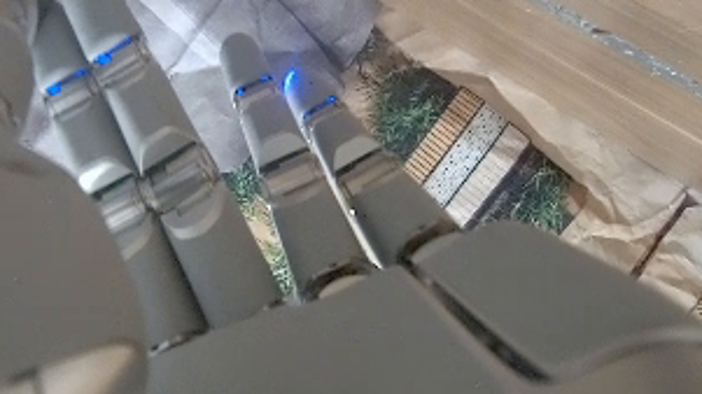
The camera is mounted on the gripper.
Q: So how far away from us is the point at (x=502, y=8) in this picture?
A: 38.3 cm
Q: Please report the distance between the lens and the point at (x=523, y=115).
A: 59.2 cm
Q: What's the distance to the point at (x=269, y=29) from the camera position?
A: 62.6 cm
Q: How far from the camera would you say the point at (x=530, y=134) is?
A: 59.3 cm
